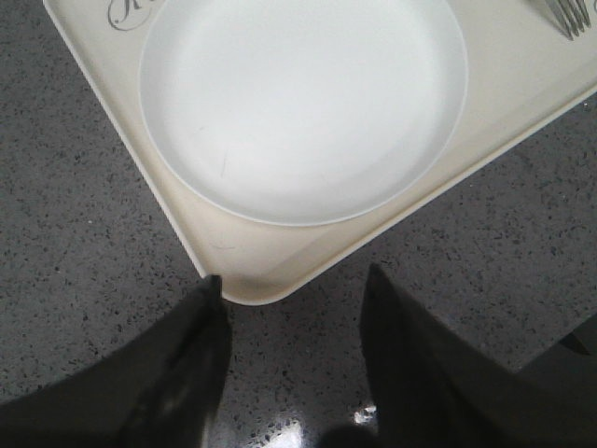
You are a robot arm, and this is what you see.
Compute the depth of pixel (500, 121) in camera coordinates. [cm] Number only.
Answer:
26
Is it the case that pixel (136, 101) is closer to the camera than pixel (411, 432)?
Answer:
no
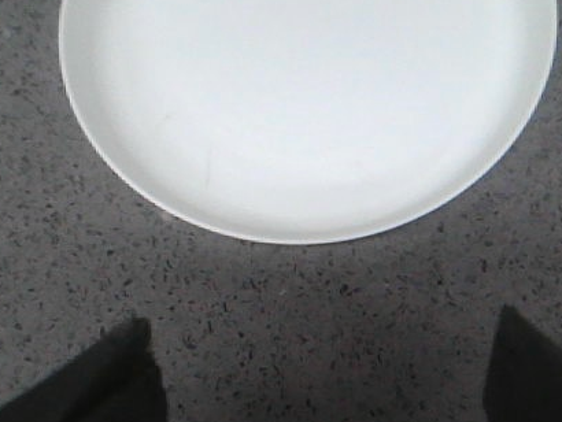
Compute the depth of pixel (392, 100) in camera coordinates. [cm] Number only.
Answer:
26
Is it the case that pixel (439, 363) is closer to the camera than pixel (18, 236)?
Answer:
yes
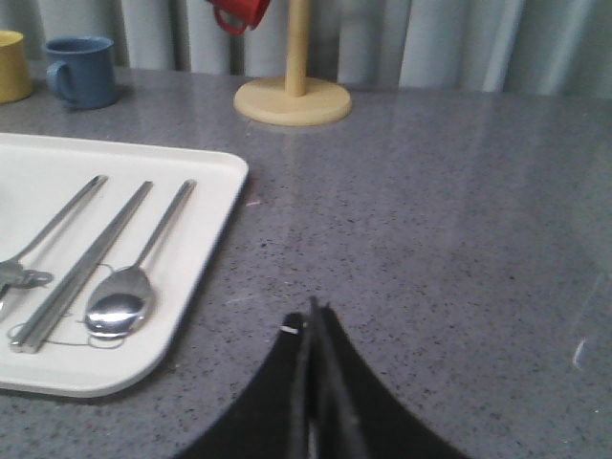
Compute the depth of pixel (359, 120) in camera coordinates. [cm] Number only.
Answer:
57
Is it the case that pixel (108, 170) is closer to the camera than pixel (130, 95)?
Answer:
yes
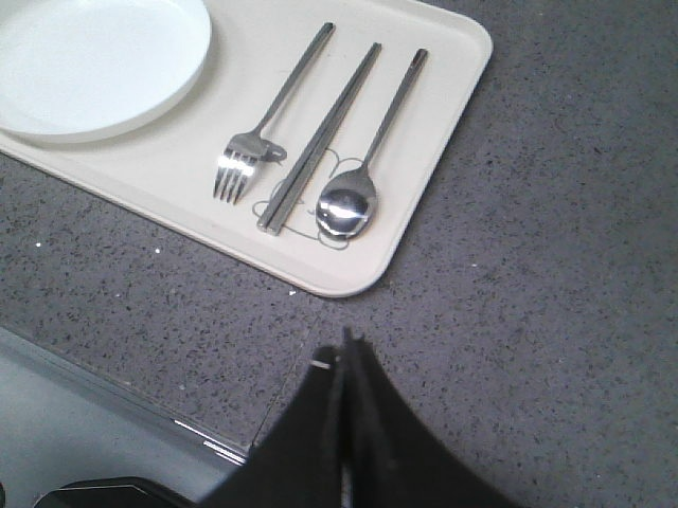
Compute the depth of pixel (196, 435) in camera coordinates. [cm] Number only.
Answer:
27
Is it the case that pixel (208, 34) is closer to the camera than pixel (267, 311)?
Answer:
no
